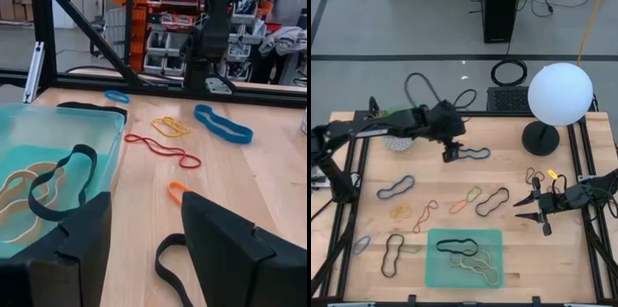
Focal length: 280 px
What is the distance between the camera and point (x=209, y=23)? In mm, please. Roughly is fine. Number only. Answer: 571
What is the distance between the camera and point (x=286, y=130)? In mm, please. Roughly is fine. Number only. Answer: 562
What is the distance between the camera and point (x=20, y=236)? In mm, please. Roughly is fine. Number only. Answer: 251
